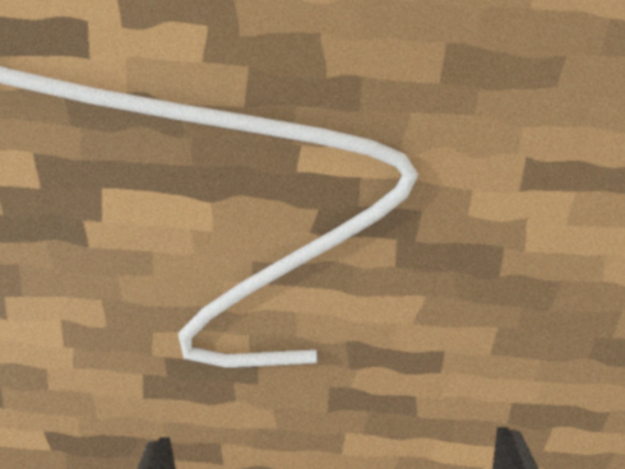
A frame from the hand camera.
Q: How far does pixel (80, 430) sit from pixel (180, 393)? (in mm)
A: 43 millimeters
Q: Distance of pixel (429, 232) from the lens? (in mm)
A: 201 millimeters
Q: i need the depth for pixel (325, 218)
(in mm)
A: 200 millimeters
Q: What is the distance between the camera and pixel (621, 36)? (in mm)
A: 175 millimeters
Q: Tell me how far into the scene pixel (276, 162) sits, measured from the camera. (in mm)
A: 193 millimeters
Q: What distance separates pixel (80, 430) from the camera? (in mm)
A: 238 millimeters
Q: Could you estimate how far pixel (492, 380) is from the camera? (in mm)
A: 223 millimeters
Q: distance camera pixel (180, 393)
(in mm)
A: 229 millimeters
